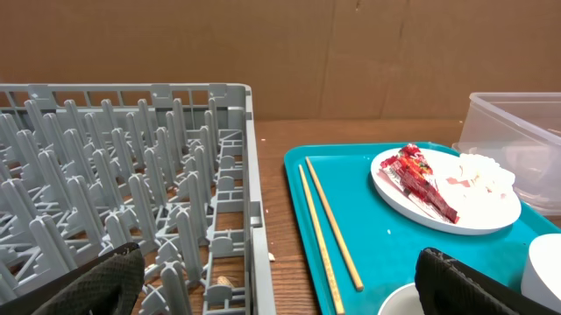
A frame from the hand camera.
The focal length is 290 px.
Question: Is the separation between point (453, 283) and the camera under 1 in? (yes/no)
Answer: no

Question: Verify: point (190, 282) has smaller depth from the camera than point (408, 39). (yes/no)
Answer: yes

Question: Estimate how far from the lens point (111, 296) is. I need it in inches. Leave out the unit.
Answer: 3.1

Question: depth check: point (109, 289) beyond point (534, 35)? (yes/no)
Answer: no

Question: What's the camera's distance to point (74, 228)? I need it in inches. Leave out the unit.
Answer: 11.8

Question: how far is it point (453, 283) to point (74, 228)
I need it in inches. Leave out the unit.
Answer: 13.7

